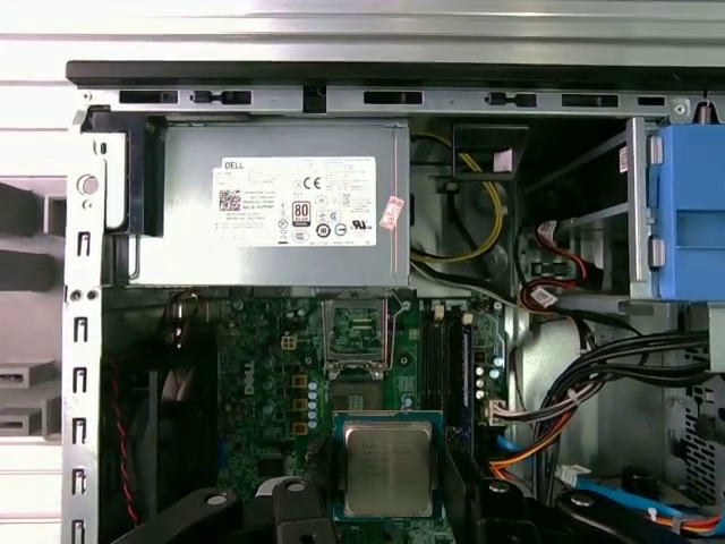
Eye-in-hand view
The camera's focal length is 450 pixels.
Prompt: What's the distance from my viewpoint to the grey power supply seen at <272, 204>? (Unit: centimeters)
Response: Roughly 21.3 cm.

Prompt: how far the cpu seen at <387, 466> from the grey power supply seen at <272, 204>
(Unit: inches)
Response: Roughly 5.0 in.

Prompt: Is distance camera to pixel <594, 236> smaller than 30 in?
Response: Yes.

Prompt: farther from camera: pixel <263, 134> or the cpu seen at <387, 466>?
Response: Pixel <263, 134>.

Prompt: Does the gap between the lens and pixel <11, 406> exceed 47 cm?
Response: No.

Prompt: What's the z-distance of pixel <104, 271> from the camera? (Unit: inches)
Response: Roughly 7.9 in.

